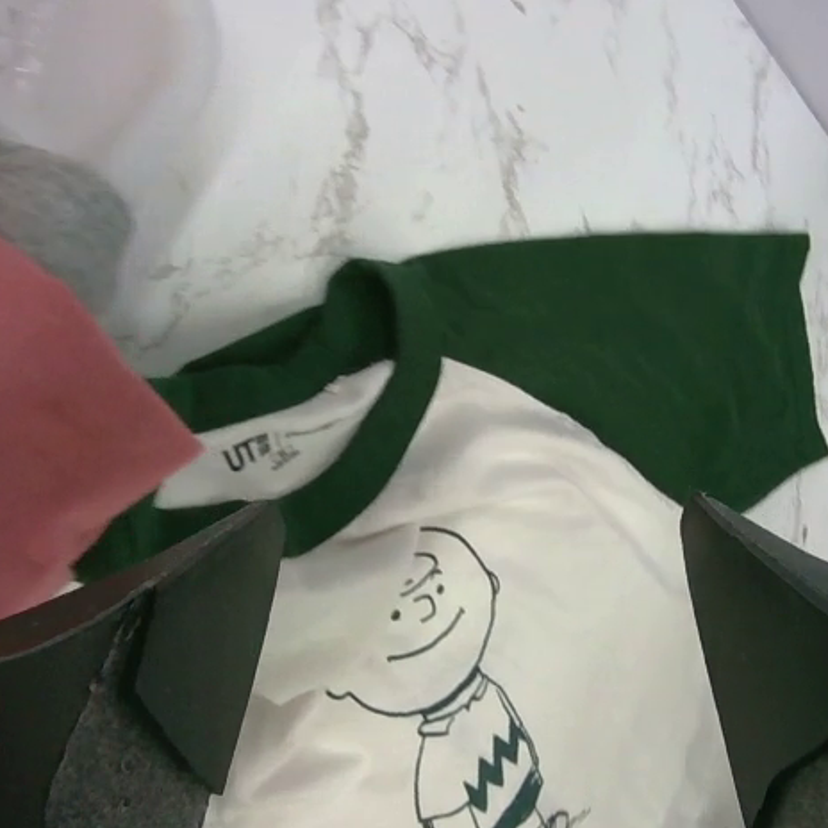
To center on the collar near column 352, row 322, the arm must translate left.
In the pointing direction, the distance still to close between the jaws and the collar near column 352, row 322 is 6.6 inches.
